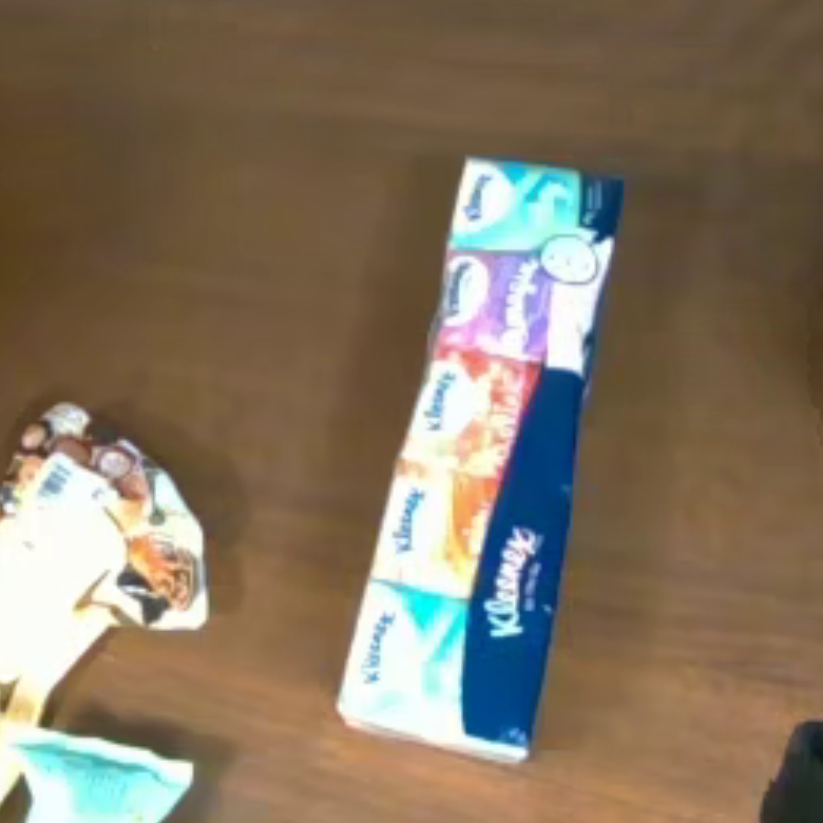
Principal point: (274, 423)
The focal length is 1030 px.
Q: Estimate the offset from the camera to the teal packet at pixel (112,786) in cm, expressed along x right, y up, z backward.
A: (-6.7, -15.2, -42.9)
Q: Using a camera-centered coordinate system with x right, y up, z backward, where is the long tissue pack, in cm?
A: (6.7, -9.0, -39.5)
